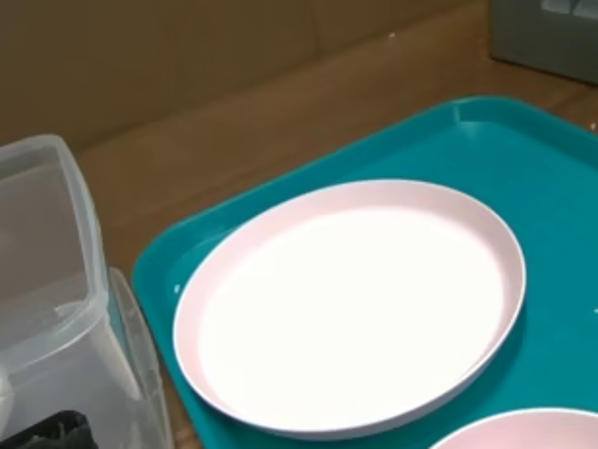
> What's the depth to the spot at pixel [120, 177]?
0.548 m.
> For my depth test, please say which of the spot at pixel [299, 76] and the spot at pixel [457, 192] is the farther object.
The spot at pixel [299, 76].
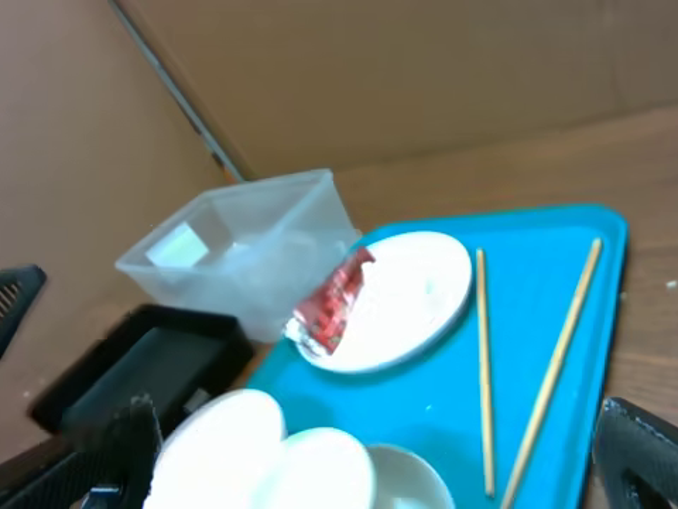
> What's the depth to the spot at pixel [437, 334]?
0.376 m.
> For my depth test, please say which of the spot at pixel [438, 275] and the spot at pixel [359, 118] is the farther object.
The spot at pixel [359, 118].
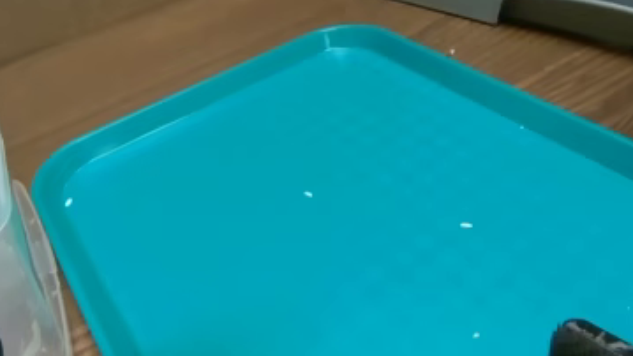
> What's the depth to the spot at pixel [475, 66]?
0.454 m.
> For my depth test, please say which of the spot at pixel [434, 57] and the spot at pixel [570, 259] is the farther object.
The spot at pixel [434, 57].
